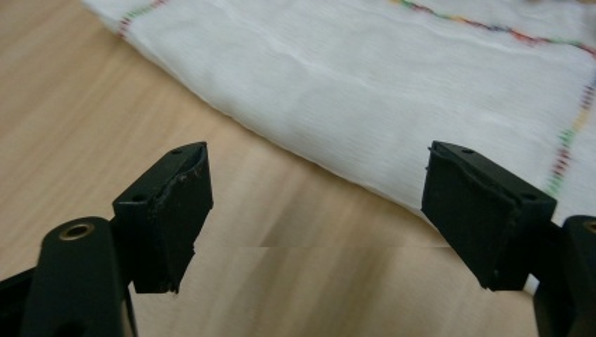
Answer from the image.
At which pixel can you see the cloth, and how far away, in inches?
(366, 77), 6.4 inches
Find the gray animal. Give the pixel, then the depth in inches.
I can't tell, because I don't see any gray animal.
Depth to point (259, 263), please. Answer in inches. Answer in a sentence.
From the viewpoint of this photo, point (259, 263) is 5.0 inches away.
